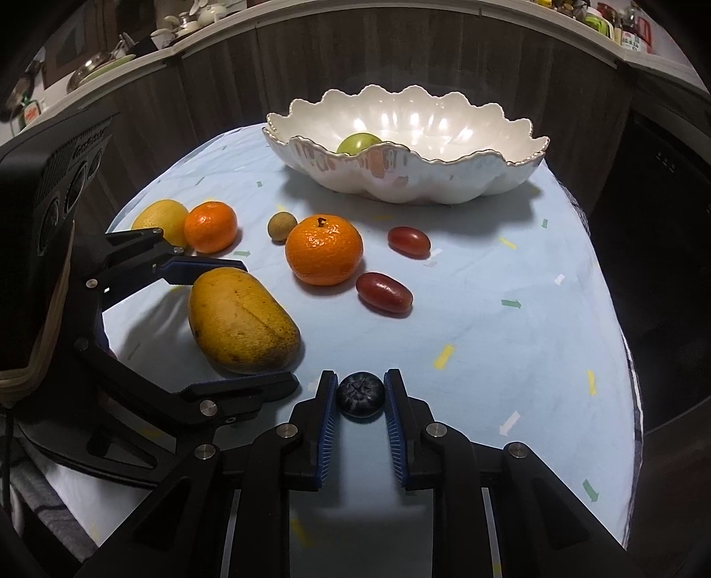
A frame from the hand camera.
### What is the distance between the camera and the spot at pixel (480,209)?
Approximately 0.211m.

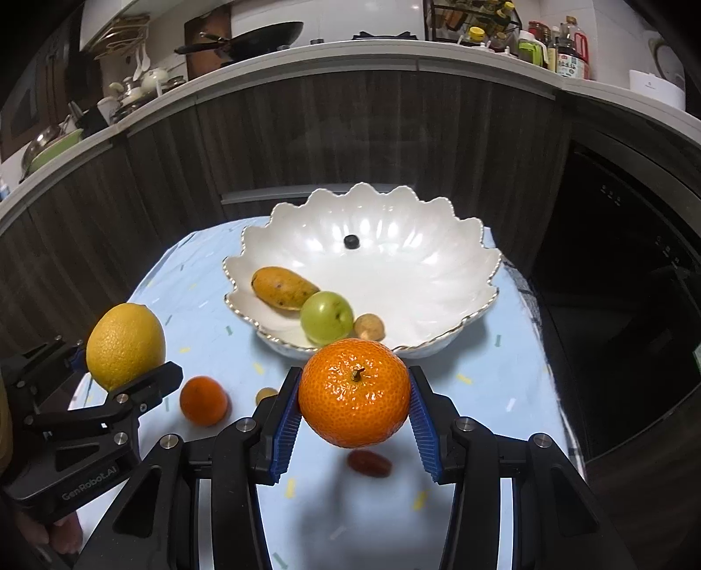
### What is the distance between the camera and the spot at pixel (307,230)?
Approximately 0.356m.

